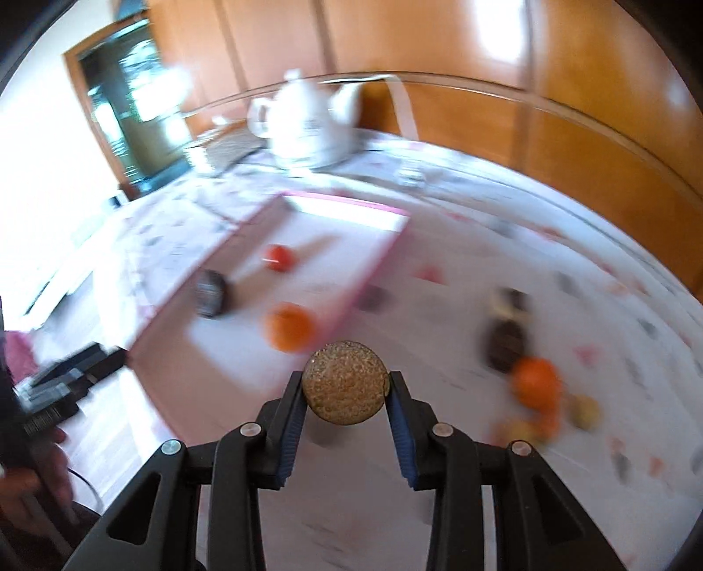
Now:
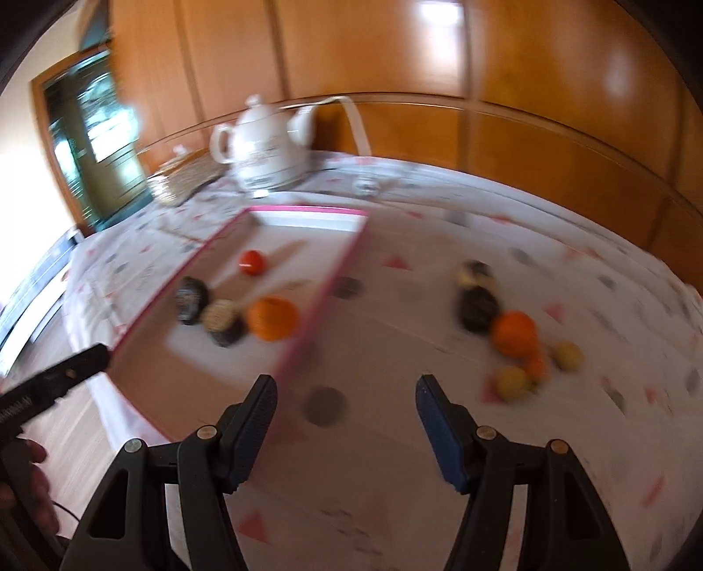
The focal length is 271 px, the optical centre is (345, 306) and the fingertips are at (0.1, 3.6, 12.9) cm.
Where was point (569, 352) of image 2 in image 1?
[587, 408]
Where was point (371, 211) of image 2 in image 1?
[412, 208]
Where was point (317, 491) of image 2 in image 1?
[307, 506]
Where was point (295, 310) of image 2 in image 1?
[315, 319]
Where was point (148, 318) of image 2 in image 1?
[170, 309]
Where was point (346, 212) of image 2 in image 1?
[384, 209]
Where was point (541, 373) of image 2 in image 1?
[553, 429]
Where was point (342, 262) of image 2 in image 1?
[372, 267]
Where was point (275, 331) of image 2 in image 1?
[290, 342]
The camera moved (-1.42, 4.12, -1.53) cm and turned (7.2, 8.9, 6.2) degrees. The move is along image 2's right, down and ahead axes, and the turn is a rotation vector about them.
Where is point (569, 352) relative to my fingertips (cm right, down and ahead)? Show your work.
In image 1: (587, 408)
Lens distortion: too large to triangulate
Depth by eye ≈ 17.1 cm
Right of the camera ≈ 19.3 cm
Down from the camera ≈ 4.0 cm
From the fingertips = (right, down, depth) - fingertips = (19.3, 4.0, 17.1) - (0.1, 3.6, 12.9) = (19.2, 0.4, 4.2) cm
Is that point where the fingertips would close? no
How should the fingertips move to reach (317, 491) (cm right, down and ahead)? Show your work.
In image 1: (307, 506)
Lens distortion: too large to triangulate
Depth by eye ≈ 14.2 cm
Right of the camera ≈ -1.8 cm
Down from the camera ≈ 11.8 cm
From the fingertips = (right, down, depth) - fingertips = (-1.8, 11.8, 14.2) - (0.1, 3.6, 12.9) = (-1.9, 8.2, 1.3) cm
Is that point where the fingertips would close? no
